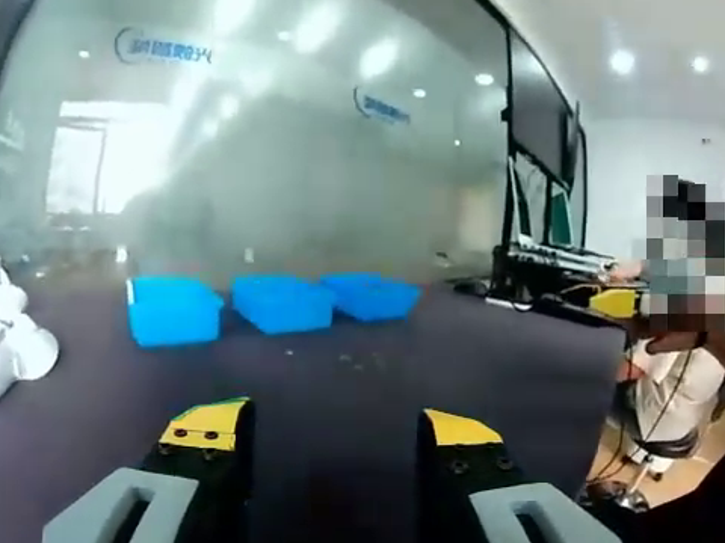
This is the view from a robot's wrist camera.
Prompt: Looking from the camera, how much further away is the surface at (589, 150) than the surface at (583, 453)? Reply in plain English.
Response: My estimate is 280.6 cm.

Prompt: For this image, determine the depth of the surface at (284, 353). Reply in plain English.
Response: Maybe 35.8 cm.

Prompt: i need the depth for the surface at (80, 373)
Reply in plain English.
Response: Roughly 20.8 cm.

